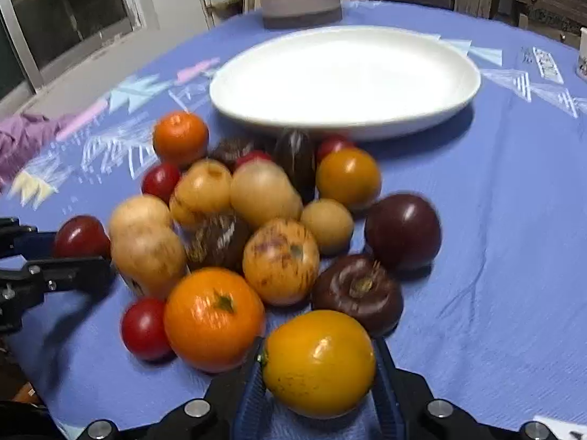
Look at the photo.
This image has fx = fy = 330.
Q1. With focus locked on the dark red fruit at [81, 237], does the yellow-orange fruit at [320, 361] sit in front of the focus or behind the focus?
A1. In front of the focus.

Q2. Tearing strips off a print of this image starting at its bottom, which of the yellow-orange fruit at [320, 361] or the dark red fruit at [81, 237] is torn away first?
A2. The yellow-orange fruit.

Q3. If a vertical crop line were drawn between the dark red fruit at [81, 237] and the yellow-orange fruit at [320, 361], which side, right or left, should you keep to retain the yellow-orange fruit at [320, 361]?
A3. Right.

Q4. If the image is turned a quarter turn counterclockwise, does the dark red fruit at [81, 237] end up lower or higher than the yellow-orange fruit at [320, 361]?
A4. Lower.

Q5. Measuring distance in pixels from the image's bottom edge, which of the dark red fruit at [81, 237] or the yellow-orange fruit at [320, 361] is farther?
A5. The dark red fruit.

Q6. If the only one of the yellow-orange fruit at [320, 361] and the dark red fruit at [81, 237] left unmoved is the one nearest the lens, is the yellow-orange fruit at [320, 361] left unmoved?
A6. Yes.

